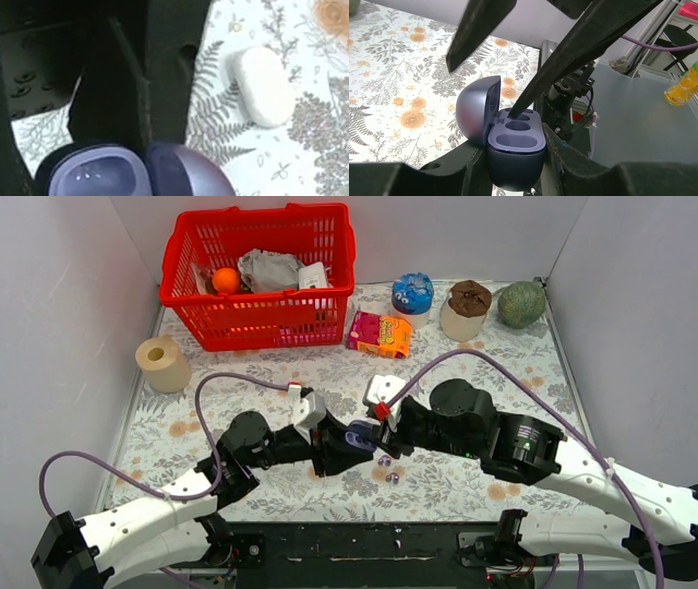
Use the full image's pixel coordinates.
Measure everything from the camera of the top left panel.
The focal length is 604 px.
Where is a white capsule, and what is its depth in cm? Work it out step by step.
Position in the image: (262, 86)
Endpoints: (250, 48), (278, 126)
Apparent size = √((278 - 250)² + (126 - 48)²) = 83 px
Physical size ≈ 6.6 cm
Distance from the camera = focal length × physical size / apparent size = 604 × 6.6 / 83 = 48.0 cm
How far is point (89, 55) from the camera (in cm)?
17.5
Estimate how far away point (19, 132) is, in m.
0.438
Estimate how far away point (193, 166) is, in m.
0.146
